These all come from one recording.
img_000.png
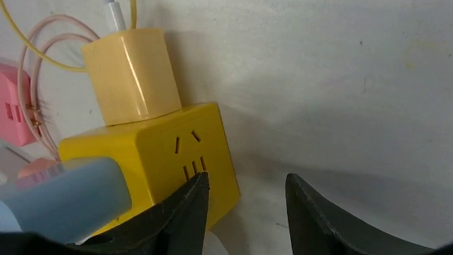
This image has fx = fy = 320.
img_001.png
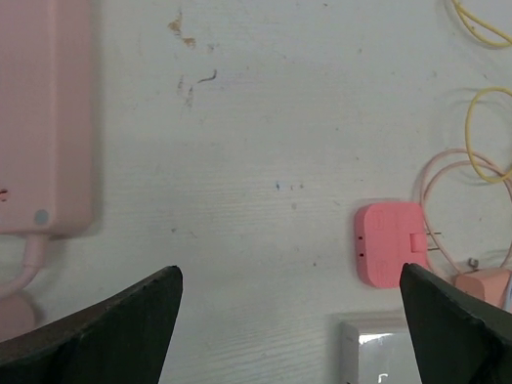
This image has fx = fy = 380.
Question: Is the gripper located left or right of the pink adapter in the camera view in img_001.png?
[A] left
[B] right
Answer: [A] left

